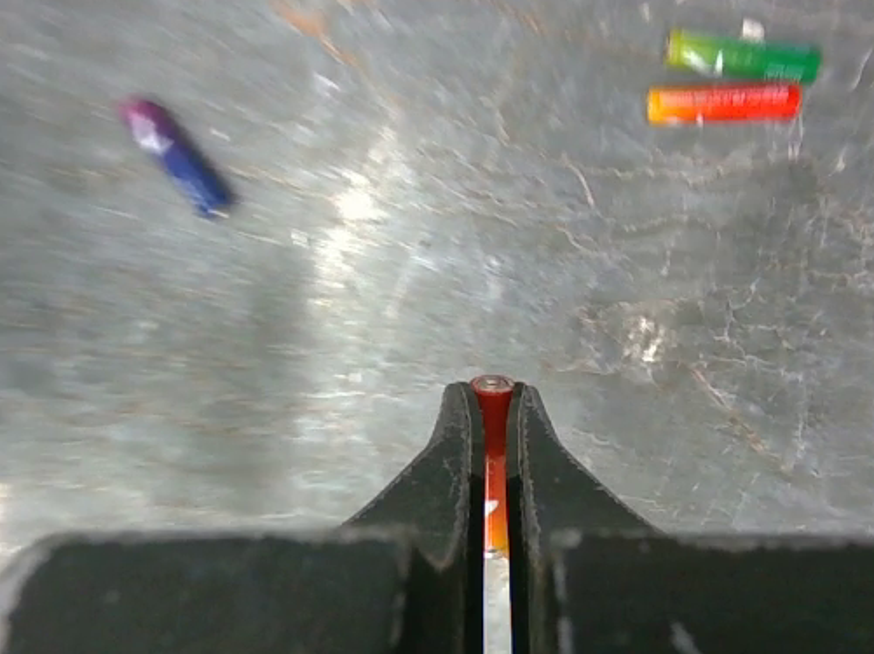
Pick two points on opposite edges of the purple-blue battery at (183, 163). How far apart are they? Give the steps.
Real span ≈ 4.6 cm
Opposite edges: (129, 98), (225, 212)
Span in pixels = √((225 − 129)² + (212 − 98)²) = 149 px
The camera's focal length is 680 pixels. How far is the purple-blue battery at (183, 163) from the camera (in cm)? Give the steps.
Depth = focal length × real span ÷ span in pixels = 680 × 4.6 ÷ 149 = 21.0 cm
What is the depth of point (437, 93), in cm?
21.0
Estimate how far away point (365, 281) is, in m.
0.223
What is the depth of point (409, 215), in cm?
21.8
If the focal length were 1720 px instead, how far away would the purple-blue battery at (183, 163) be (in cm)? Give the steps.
Depth = focal length × real span ÷ span in pixels = 1720 × 4.6 ÷ 149 = 53.1 cm
